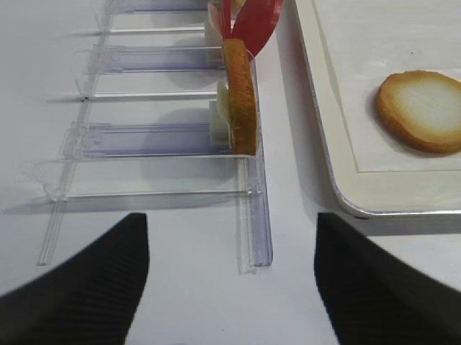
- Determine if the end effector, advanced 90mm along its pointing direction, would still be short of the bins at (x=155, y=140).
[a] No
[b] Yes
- b
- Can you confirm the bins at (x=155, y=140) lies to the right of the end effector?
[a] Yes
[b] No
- b
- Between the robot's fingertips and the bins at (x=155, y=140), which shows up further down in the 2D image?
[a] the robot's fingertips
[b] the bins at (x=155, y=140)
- a
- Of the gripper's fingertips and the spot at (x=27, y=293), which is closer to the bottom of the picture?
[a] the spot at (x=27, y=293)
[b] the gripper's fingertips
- a
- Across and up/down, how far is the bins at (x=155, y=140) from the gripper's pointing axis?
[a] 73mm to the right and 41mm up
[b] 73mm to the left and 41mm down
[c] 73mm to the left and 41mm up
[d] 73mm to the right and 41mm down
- b
